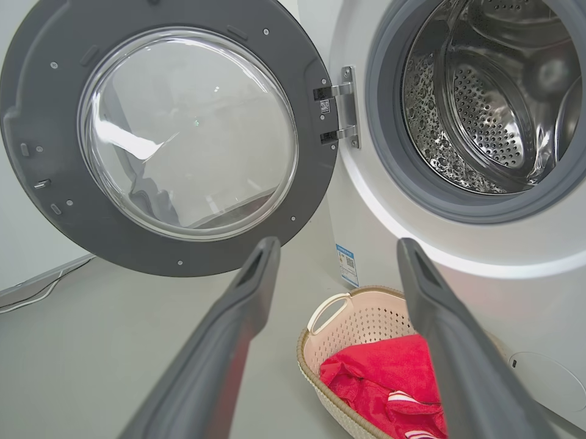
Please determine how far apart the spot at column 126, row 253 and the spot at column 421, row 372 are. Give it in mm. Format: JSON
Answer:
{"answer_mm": 476}
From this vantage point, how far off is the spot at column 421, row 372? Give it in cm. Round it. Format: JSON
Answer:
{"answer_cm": 43}
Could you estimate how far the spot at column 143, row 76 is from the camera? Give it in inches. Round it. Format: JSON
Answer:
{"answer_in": 15}
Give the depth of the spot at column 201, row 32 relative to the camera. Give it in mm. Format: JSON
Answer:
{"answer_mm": 405}
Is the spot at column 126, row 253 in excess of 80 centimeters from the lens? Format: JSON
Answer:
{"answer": false}
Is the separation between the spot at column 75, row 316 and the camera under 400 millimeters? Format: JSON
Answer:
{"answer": false}
